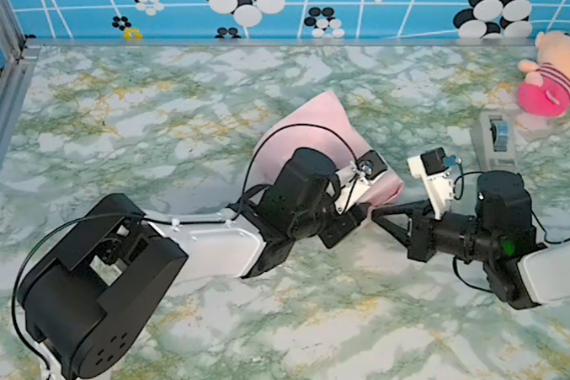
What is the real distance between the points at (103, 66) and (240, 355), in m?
0.61
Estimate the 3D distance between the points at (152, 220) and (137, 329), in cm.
9.2
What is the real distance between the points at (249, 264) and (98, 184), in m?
0.44
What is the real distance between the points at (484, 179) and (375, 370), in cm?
29.9
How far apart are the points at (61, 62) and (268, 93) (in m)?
0.41
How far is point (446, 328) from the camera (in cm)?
87.8
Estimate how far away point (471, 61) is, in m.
1.20
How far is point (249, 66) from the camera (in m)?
1.19
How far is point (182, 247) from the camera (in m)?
0.54
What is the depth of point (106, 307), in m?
0.49
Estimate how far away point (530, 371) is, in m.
0.84
